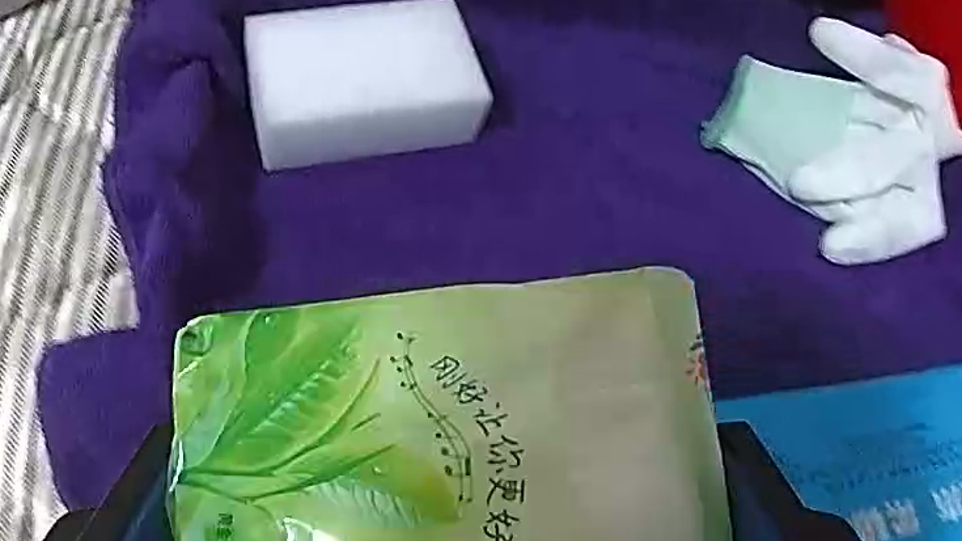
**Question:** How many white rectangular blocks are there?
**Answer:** Just one.

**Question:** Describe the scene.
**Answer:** A green pack with leaf artwork and Chinese writing sits between the dark gripper jaws, above a purple cloth. A white block and white gloves with pale green cuffs lie on the cloth, with a blue item at the lower right. Striped fabric shows on the left and something red is in the top right corner.

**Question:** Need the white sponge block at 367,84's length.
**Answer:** 8.3 cm.

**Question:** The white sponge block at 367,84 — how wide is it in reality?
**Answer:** 5.7 cm.

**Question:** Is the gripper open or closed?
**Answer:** It is partly open, with its jaws on either side of a green pack.

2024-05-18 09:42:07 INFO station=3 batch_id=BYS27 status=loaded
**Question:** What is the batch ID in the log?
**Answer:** BYS27

